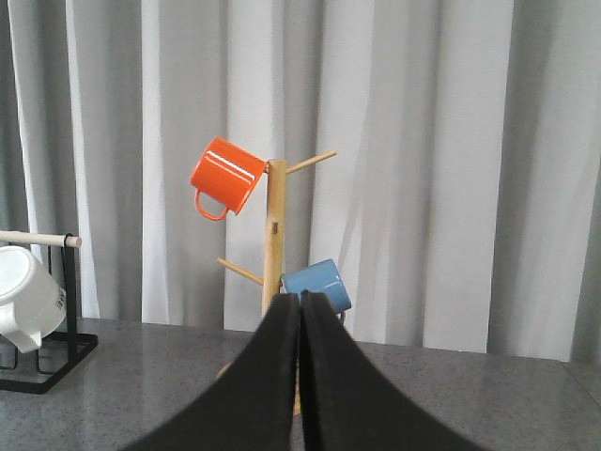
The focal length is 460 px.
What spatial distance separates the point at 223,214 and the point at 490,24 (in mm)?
425

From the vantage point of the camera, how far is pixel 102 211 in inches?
28.53

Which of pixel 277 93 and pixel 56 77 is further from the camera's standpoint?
pixel 56 77

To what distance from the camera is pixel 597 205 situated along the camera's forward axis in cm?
65.7

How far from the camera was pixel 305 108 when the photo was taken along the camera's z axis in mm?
680

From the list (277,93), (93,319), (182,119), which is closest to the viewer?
(277,93)

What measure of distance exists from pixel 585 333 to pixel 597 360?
0.146ft

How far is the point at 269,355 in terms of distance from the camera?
8.3 centimetres

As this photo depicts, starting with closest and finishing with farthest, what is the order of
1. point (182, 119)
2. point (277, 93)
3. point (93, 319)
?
point (277, 93), point (182, 119), point (93, 319)

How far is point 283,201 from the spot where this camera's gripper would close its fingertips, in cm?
41.4

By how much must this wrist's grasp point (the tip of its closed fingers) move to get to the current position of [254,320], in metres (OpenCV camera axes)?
(-0.070, 0.136, 0.613)

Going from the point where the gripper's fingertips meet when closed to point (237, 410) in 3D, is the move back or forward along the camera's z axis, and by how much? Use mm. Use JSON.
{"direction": "back", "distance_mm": 50}

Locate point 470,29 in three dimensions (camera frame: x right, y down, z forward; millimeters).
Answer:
(228, -244, 616)

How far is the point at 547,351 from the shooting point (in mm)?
699

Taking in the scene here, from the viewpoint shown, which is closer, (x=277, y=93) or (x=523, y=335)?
(x=277, y=93)

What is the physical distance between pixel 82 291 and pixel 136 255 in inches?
4.10

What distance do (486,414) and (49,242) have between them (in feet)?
1.859

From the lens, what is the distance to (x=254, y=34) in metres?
0.628

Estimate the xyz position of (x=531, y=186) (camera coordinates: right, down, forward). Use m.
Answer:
(0.330, -0.039, 0.658)

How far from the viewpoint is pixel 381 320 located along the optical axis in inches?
28.24

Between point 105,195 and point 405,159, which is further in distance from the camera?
point 105,195

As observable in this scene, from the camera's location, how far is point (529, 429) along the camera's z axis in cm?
53.3

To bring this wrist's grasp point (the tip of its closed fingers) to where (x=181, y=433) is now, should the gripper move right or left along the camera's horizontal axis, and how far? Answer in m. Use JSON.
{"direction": "left", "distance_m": 0.018}

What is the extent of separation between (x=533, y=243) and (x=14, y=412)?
0.690 meters

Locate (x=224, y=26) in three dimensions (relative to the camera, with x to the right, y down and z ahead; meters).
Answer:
(-0.104, -0.269, 0.668)

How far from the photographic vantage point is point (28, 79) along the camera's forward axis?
0.680 m

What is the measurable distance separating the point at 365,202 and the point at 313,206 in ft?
0.268
